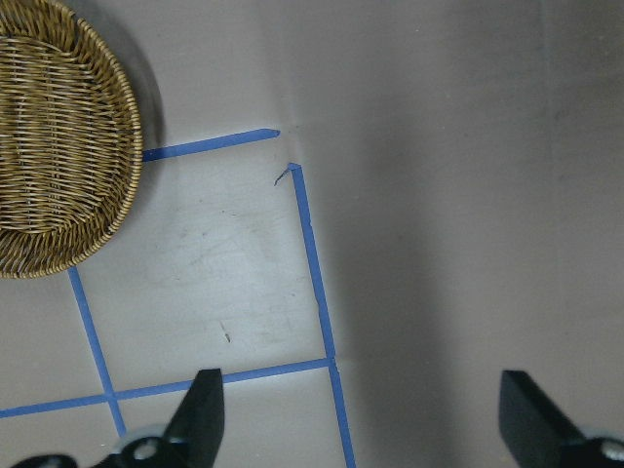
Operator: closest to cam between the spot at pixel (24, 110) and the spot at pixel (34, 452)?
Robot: The spot at pixel (24, 110).
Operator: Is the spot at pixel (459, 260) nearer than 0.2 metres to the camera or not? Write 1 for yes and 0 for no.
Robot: 0
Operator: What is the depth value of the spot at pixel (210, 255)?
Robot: Around 0.449 metres.
